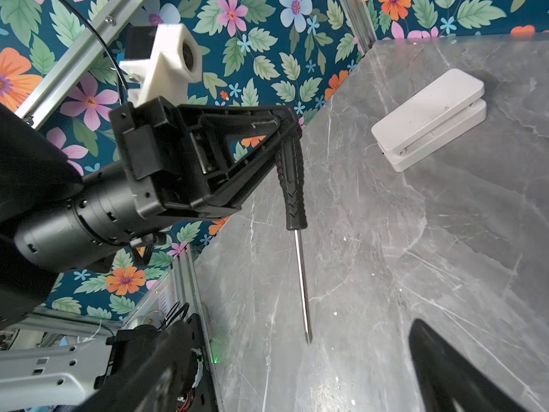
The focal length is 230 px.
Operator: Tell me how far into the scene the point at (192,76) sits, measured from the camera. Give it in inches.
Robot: 7.6 inches
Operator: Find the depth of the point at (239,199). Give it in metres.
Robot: 0.178 metres
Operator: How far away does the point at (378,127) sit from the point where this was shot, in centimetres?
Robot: 35.1 centimetres
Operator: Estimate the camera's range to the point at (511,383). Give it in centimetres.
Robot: 18.9 centimetres
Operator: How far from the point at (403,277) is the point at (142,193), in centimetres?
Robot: 29.4 centimetres
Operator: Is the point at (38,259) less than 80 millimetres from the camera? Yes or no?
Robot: no
